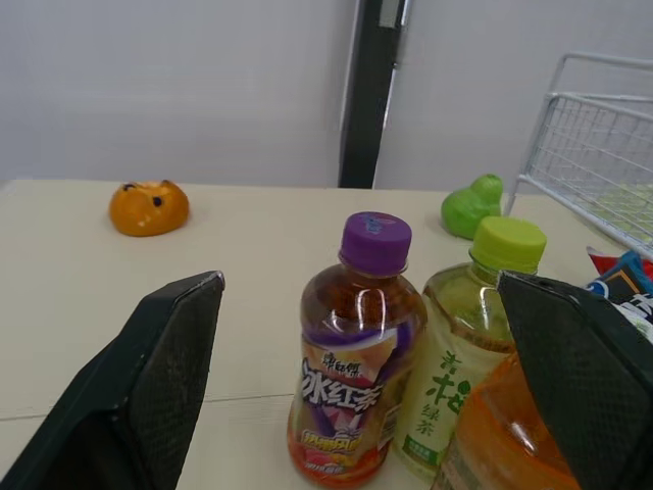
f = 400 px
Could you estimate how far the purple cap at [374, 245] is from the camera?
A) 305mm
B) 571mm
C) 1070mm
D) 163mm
D) 163mm
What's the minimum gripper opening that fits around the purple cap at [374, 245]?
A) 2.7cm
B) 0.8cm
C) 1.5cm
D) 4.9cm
A) 2.7cm
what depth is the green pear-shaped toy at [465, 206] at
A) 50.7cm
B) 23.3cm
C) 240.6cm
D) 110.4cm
A) 50.7cm
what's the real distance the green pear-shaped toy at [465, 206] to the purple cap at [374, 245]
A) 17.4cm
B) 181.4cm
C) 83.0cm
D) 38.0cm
D) 38.0cm
